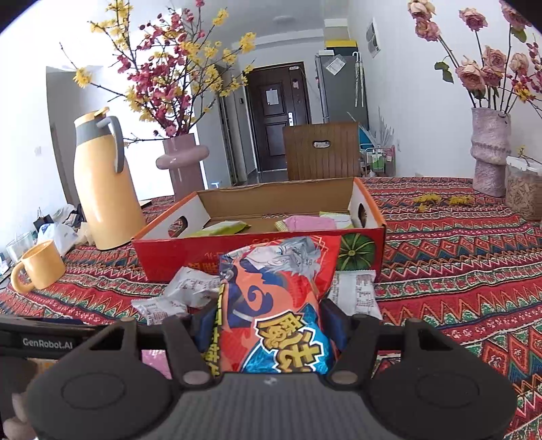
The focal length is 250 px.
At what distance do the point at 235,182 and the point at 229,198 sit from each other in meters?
3.428

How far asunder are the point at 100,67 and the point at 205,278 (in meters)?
3.848

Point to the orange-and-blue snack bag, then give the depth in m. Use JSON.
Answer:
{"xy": [281, 305], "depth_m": 0.113}

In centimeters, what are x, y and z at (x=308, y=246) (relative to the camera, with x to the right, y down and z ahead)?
(2.2, 0.1, 15.1)

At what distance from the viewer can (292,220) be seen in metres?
0.335

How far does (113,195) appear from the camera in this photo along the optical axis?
44.6cm

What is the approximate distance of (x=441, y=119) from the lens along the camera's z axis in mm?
916

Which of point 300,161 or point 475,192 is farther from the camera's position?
point 300,161

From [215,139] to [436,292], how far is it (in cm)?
335.3

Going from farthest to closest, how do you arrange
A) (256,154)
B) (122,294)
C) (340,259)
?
(256,154) > (122,294) > (340,259)

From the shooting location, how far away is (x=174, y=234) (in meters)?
0.405

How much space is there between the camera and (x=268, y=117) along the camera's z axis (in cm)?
440.7

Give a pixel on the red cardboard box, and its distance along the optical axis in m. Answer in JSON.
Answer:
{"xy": [192, 251], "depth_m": 0.295}

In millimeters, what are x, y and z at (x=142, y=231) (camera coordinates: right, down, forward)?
(-187, -19, 332)

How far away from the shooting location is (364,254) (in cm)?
26.0

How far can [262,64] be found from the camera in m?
3.677

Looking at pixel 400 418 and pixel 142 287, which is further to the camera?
pixel 142 287

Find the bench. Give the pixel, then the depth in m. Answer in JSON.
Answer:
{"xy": [457, 270], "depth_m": 0.257}

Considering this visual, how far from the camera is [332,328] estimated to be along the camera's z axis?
10.3 centimetres

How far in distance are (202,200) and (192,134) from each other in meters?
0.224
